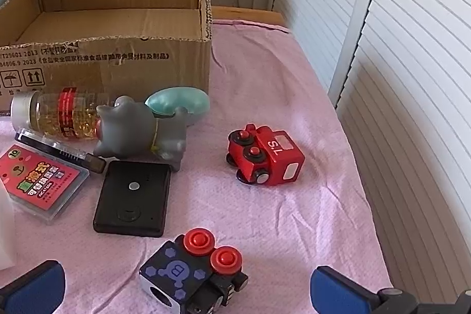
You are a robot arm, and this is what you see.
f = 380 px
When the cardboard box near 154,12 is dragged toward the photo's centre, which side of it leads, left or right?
right
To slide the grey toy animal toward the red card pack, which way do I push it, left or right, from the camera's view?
left
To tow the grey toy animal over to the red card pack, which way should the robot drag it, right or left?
left
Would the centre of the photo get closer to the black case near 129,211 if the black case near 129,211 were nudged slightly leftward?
no
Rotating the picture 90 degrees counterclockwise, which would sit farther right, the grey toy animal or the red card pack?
the red card pack
